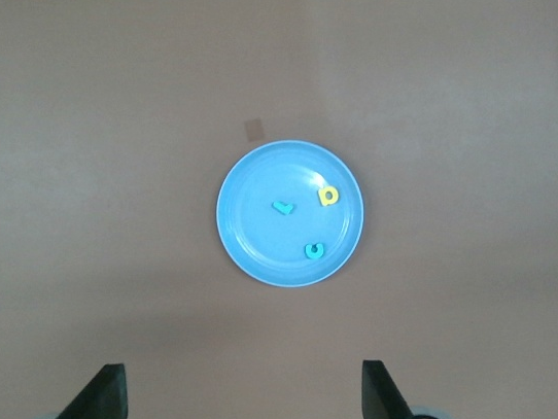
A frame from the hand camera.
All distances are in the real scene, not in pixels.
pixel (206,208) → pixel (179,203) length: 3.9 cm
pixel (179,203) depth value: 56.4 cm
straight-line distance pixel (399,370) to pixel (479,368): 11.3 cm
viewer distance to pixel (384,257): 56.1 cm
sensor-to-pixel (206,208) distance: 56.4 cm
